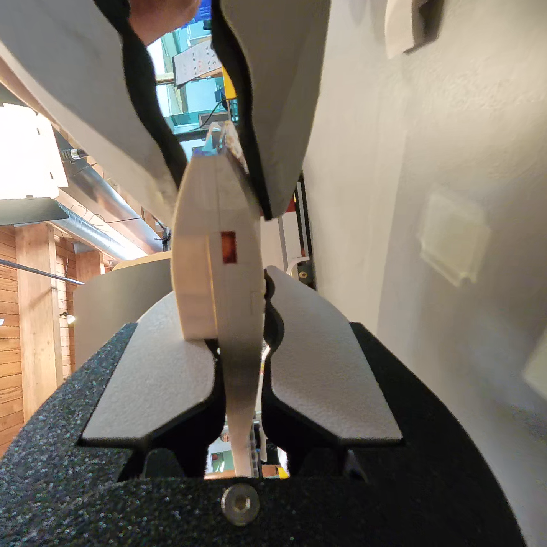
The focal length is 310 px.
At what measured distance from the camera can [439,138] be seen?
101mm

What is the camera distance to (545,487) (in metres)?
0.08

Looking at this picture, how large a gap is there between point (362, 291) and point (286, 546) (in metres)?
0.14

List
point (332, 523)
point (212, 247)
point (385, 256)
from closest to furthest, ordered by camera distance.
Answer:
point (332, 523) < point (212, 247) < point (385, 256)

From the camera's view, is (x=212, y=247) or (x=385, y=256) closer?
(x=212, y=247)

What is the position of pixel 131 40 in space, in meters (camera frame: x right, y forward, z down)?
(-0.030, 0.064, -0.047)

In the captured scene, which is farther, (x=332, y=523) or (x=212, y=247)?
(x=212, y=247)

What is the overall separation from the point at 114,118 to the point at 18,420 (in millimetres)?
4217

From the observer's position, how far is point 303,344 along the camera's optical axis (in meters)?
0.09

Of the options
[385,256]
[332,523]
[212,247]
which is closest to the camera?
[332,523]

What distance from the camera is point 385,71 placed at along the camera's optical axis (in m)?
0.13

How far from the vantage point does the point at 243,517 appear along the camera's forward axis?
47mm

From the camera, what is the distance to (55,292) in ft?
10.84

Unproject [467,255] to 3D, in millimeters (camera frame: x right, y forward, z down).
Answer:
(54, 94, -4)

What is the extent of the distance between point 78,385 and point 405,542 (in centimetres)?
7.1

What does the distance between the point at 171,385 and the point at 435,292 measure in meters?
0.09

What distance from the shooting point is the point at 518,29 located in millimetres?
74

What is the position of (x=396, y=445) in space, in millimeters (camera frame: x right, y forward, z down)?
(25, 63, 35)

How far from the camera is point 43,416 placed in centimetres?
6.0

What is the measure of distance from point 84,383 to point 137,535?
0.129 ft

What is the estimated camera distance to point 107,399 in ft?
0.21

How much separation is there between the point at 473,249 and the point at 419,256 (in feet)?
0.08
